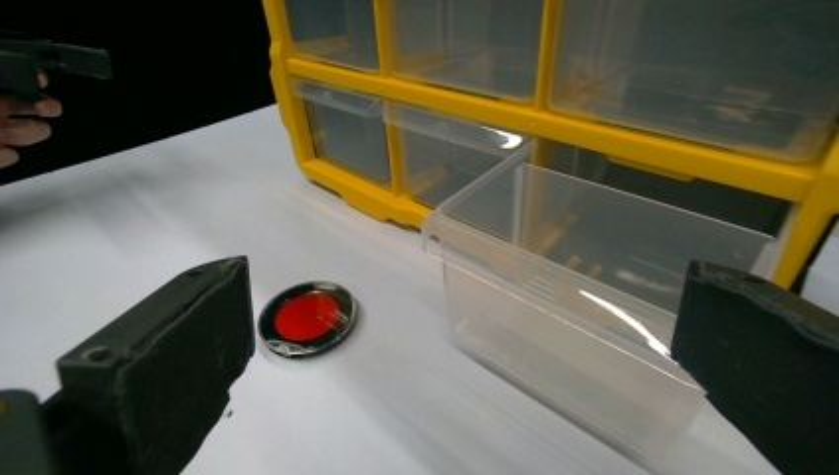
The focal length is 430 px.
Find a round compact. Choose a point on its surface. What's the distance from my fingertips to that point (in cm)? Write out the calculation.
Where the fingertips would meet: pixel (452, 262), depth ~ 11.2 cm
Round compact: pixel (307, 319), depth ~ 27.2 cm
Forward = object depth - fingertip depth = 27.2 - 11.2 = 16.0 cm
Right of the fingertips ~ -7.9 cm
Down from the fingertips ~ 4.6 cm
Total distance = sqrt(forward**2 + right**2 + down**2) = sqrt(16.0**2 + (-7.9)**2 + 4.6**2) = 18.4 cm
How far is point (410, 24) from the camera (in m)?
0.269
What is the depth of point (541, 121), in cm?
22.8
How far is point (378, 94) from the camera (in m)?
0.307
